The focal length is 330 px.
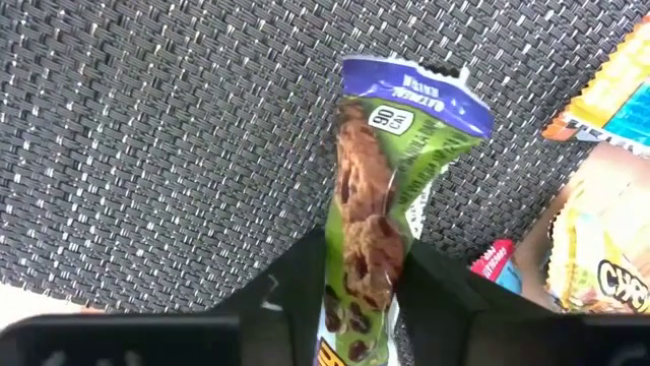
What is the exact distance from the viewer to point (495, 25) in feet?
0.306

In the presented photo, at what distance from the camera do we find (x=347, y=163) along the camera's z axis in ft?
0.264

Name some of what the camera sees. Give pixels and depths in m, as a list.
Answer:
- green bar (375, 218): 0.079 m

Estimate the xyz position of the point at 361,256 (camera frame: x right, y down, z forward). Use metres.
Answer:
(0.008, 0.018, 0.083)

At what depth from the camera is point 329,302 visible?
0.090 metres

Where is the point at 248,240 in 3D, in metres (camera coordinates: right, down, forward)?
(-0.026, 0.018, 0.108)

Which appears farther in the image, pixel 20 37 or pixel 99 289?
pixel 99 289

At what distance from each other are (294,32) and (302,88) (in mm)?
15

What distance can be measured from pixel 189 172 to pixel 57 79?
0.128 ft

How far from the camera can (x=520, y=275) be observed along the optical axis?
0.127 m

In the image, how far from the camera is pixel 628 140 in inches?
3.66

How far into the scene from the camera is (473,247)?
0.122m

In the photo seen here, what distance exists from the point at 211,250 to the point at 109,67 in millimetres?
60

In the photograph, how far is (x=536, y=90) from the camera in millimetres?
102

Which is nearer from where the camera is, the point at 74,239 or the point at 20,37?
the point at 20,37

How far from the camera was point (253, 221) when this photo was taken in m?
0.106

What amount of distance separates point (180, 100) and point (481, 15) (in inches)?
3.43

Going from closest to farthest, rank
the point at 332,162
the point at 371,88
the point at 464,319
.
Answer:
the point at 464,319 → the point at 371,88 → the point at 332,162
